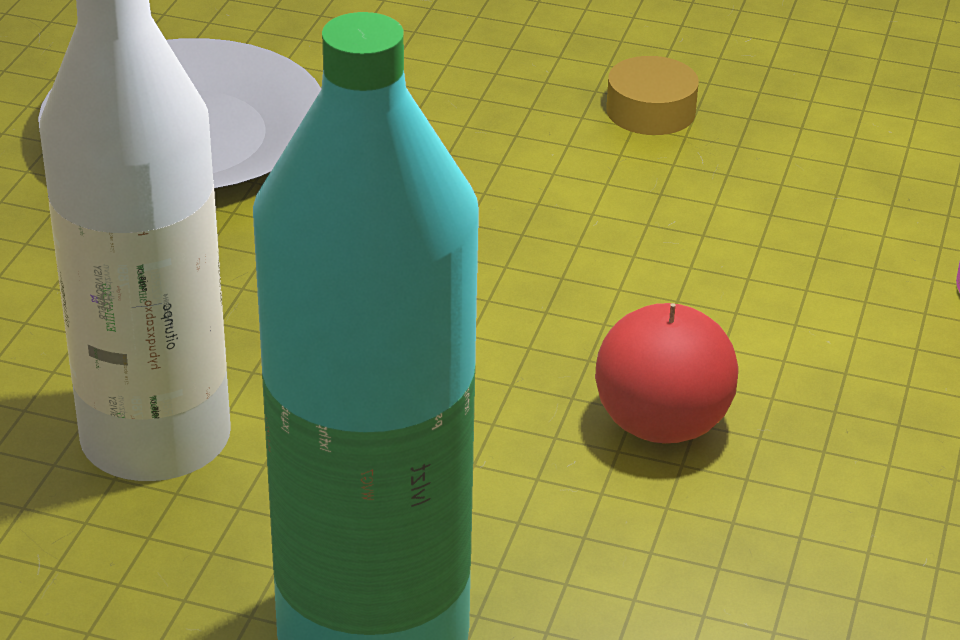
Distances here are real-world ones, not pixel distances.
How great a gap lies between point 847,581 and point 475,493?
0.606 ft

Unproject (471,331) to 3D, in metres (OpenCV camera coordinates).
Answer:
(-0.003, 0.005, 0.848)

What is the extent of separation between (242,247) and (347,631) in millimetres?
348

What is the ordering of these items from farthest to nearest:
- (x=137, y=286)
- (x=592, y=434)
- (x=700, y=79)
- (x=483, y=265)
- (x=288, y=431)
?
(x=700, y=79) → (x=483, y=265) → (x=592, y=434) → (x=137, y=286) → (x=288, y=431)

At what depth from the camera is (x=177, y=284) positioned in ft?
3.21

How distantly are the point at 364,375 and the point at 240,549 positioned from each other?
0.710 feet

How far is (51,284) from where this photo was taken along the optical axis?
1.17 meters

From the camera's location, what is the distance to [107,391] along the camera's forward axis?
101.1 cm

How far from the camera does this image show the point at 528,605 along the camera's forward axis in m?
0.98

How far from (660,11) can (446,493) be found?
2.050 ft

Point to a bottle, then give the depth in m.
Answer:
(368,356), 0.815 m

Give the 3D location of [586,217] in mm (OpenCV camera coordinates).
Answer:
(62, -60, 1229)

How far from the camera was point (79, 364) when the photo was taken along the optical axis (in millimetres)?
1014

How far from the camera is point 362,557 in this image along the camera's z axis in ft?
2.89

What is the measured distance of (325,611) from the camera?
2.973ft

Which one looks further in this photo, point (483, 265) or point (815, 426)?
point (483, 265)

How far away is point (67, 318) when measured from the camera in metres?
1.00

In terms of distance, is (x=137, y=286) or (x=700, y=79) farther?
(x=700, y=79)
